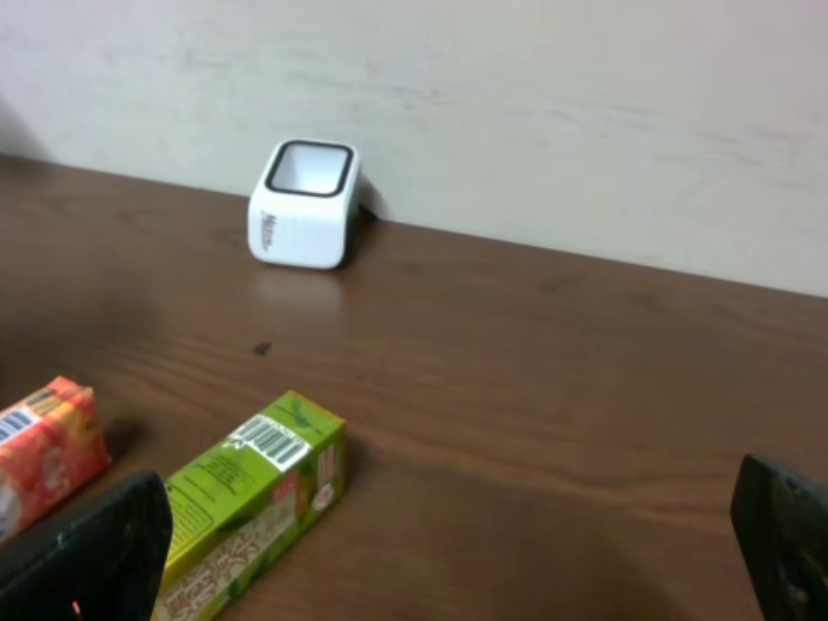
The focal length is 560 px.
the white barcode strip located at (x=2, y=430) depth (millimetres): 245
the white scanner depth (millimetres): 481
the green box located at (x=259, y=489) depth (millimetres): 222
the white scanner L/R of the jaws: left
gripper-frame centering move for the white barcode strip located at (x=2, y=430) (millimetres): 194 left, 80 down
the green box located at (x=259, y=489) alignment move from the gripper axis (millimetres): 72 left, 87 down
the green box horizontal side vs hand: left
